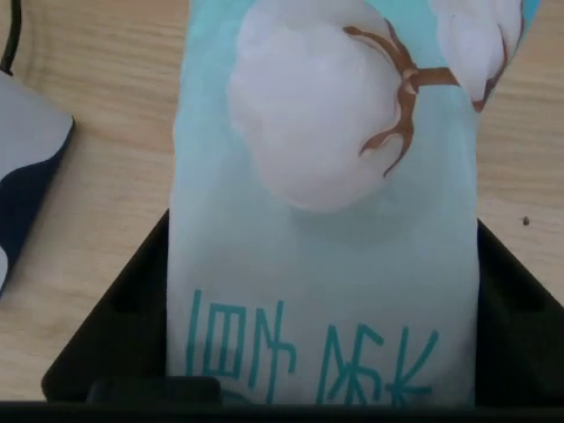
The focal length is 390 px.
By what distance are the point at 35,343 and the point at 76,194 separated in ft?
0.260

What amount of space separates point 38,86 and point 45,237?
9.6cm

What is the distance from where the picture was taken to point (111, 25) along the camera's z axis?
23.6 centimetres

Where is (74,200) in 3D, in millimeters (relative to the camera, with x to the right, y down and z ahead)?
(-114, -6, 212)

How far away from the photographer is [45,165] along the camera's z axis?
0.201m

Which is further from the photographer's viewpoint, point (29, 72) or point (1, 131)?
point (29, 72)

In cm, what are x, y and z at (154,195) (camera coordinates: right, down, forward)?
(-6.9, -0.9, 20.8)

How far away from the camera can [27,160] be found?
0.620ft

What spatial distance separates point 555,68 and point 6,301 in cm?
31.9

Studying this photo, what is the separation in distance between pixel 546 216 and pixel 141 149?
21.8 centimetres

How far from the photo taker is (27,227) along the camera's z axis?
7.94 inches

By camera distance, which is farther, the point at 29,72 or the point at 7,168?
the point at 29,72

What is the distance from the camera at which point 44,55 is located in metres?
0.237

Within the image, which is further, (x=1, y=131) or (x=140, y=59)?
(x=140, y=59)

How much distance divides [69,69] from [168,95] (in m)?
0.067

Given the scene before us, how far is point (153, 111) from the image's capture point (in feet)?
0.723

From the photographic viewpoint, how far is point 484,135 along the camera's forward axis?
0.201 m

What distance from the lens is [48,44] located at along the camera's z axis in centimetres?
23.8

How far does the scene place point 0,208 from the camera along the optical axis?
18.0cm

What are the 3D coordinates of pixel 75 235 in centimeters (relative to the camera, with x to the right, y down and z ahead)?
(-11.0, 1.3, 20.6)
